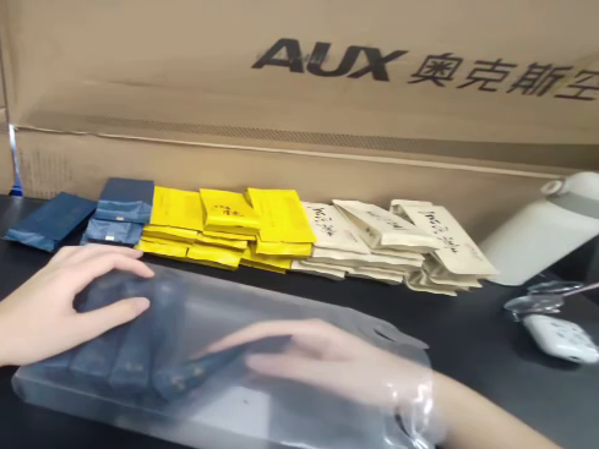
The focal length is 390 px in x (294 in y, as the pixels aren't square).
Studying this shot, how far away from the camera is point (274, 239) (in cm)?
41.1

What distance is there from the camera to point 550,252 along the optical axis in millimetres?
563

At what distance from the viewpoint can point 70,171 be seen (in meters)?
0.404

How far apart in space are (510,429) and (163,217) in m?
0.313

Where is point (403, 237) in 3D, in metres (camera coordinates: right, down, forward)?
(0.092, 0.016, 0.439)

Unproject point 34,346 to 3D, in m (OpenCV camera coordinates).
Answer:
(-0.149, 0.096, 0.190)

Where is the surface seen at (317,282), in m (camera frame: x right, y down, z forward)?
(0.016, 0.083, 0.457)

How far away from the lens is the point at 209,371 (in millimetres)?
245

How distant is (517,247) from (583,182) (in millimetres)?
107

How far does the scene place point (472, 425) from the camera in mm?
276

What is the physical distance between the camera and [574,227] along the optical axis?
0.544m

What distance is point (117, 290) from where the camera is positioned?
0.273 m

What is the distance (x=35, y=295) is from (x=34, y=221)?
0.181 metres

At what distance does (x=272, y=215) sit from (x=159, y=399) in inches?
10.68

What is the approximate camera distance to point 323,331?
0.291 meters

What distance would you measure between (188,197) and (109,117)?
14.5 centimetres

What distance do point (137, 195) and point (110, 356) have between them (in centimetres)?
21.9

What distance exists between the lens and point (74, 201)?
1.284 ft
